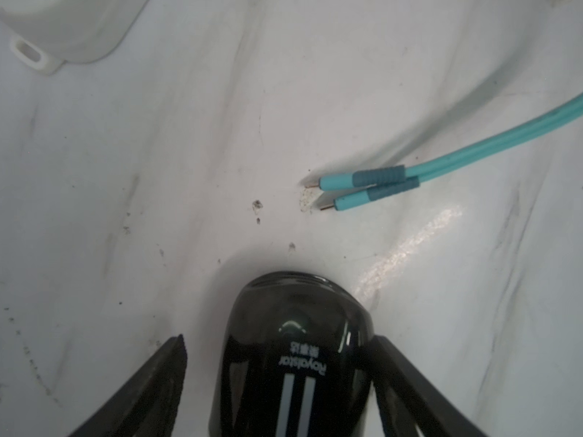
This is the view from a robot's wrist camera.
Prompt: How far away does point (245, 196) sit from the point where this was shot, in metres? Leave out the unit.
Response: 0.108

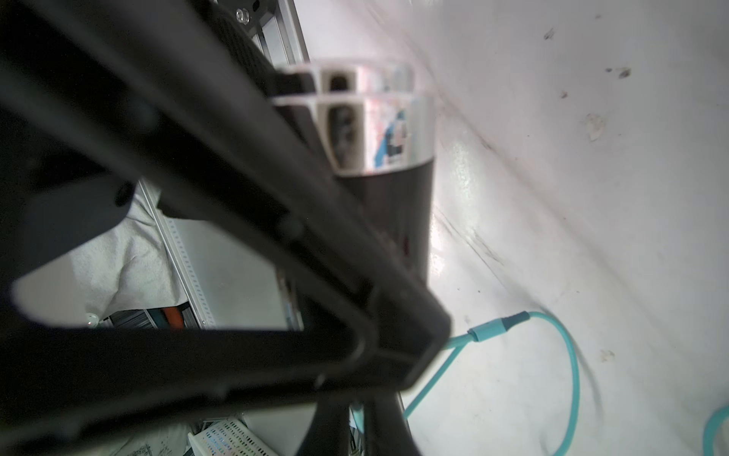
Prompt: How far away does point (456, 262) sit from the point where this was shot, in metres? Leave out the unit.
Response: 0.204

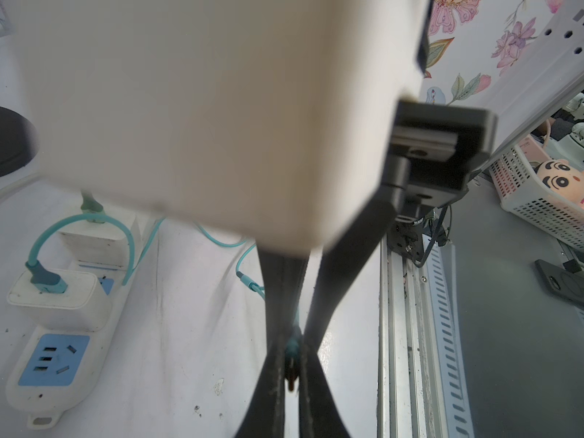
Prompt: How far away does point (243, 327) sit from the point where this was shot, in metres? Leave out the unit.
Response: 0.285

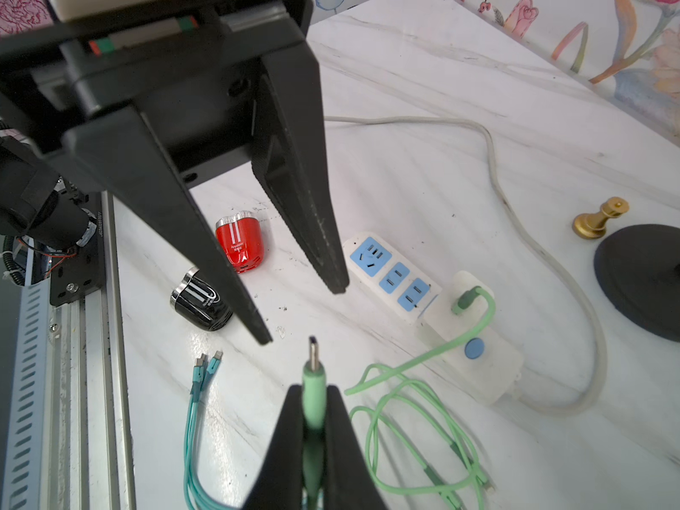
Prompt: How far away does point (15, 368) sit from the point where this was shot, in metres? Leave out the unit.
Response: 0.312

